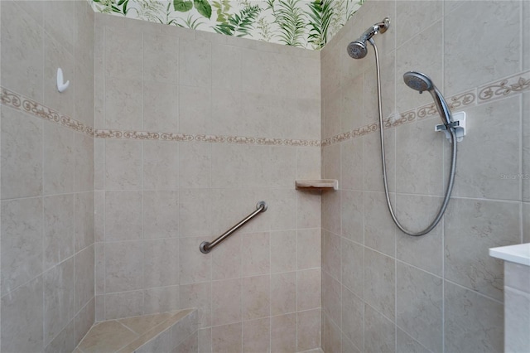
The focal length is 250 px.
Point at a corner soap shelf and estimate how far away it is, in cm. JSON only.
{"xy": [317, 184], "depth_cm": 145.8}
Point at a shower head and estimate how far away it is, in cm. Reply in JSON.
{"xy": [434, 91], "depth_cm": 84.3}
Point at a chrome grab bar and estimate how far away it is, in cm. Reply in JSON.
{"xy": [227, 234], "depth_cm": 143.4}
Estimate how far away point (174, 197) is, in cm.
140.4
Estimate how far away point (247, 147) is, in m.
1.515
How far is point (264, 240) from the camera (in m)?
1.540
